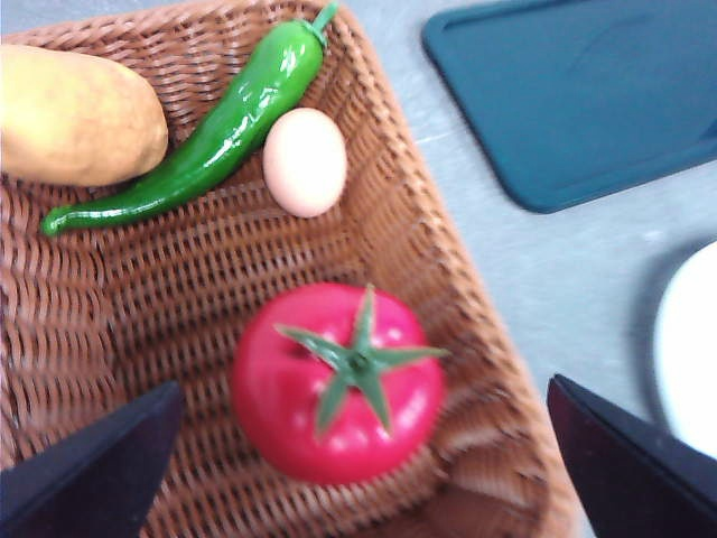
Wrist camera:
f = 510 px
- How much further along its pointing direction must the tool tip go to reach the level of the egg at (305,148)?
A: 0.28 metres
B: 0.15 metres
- B
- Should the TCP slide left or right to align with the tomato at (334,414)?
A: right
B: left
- B
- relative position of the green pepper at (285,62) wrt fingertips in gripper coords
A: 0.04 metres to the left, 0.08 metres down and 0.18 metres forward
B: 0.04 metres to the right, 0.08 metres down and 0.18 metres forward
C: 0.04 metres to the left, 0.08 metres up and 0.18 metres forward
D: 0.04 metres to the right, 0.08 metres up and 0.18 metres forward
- C
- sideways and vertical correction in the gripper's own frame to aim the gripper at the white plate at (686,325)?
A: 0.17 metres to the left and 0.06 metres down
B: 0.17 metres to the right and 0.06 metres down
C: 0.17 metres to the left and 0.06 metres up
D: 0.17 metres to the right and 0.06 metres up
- B
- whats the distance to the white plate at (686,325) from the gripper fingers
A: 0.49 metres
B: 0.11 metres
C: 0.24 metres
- C
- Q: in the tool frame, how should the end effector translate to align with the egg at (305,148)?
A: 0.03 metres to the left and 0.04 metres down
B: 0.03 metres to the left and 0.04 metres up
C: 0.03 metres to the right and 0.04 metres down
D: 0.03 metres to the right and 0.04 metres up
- B
